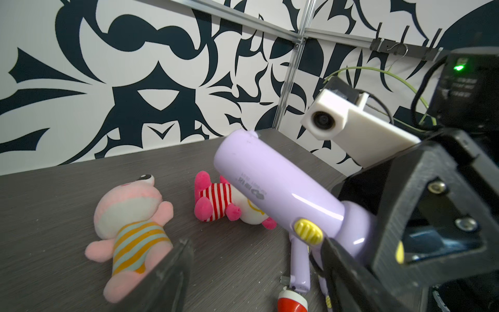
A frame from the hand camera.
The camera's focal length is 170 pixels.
(1) How far should you strafe to line up with the ribbed yellow switch seen at x=309, y=232? Roughly is fine.
Solution: Right by 31 mm.
(2) The ribbed yellow switch seen at x=309, y=232: how far in front of the fingers, along the direction the hand points? Roughly is fine.
Solution: 7 mm.
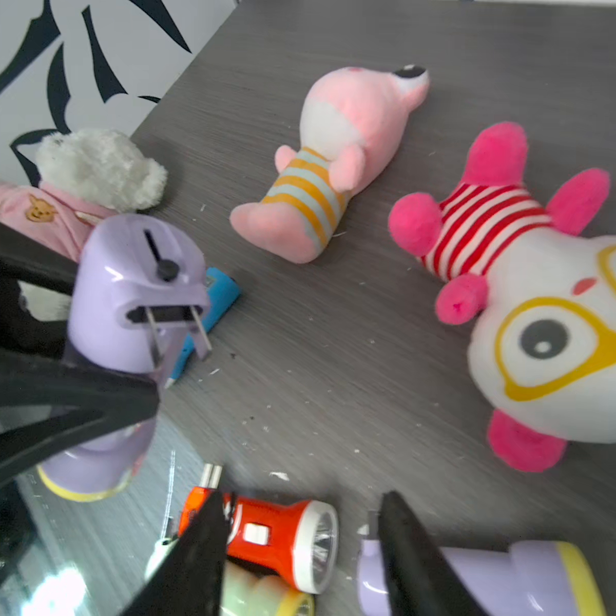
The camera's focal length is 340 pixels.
(3) How far should you strafe to line up with the pink plush toy seen at x=358, y=106? Roughly is fine.
Solution: Right by 35 mm.
(4) The pink plush toy seen at x=358, y=106: how far in front of the fingers, along the direction the hand points? Roughly is fine.
Solution: 257 mm.
